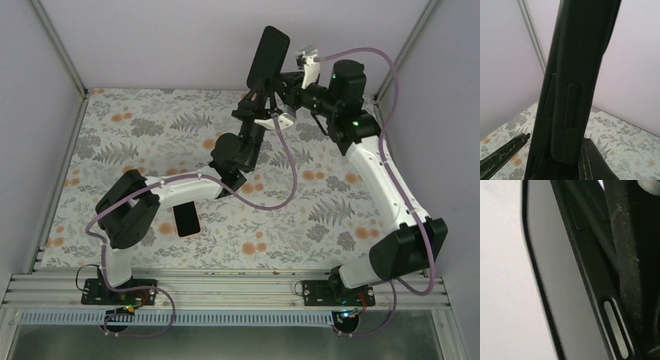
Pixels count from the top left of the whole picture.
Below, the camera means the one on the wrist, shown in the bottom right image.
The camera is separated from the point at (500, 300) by 492 millimetres.
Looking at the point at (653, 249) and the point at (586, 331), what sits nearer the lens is the point at (653, 249).
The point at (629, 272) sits 84 millimetres from the camera.
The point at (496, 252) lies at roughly 494 millimetres from the camera.
